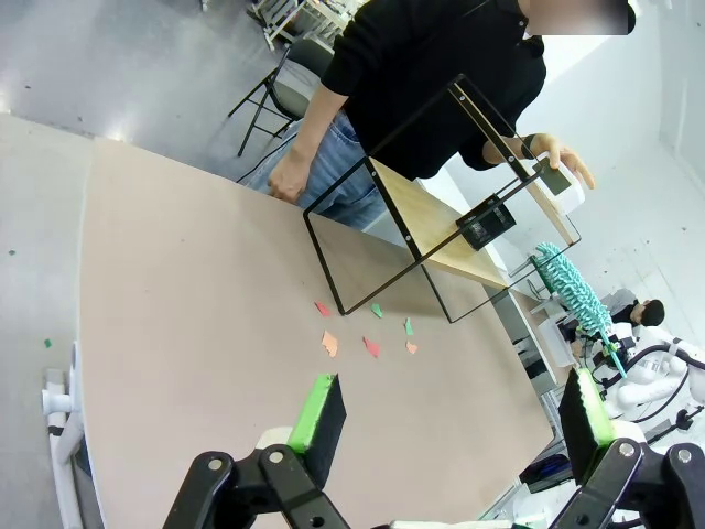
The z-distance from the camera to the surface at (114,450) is 25.8cm.
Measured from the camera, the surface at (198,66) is 219.4cm away.
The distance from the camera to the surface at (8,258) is 88.2cm.
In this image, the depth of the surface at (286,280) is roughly 56.6cm.
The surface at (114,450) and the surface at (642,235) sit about 374.1cm from each other.
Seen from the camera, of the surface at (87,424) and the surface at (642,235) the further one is the surface at (642,235).
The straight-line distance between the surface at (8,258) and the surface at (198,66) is 182.4cm.
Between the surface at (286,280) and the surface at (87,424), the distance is 35.1cm.
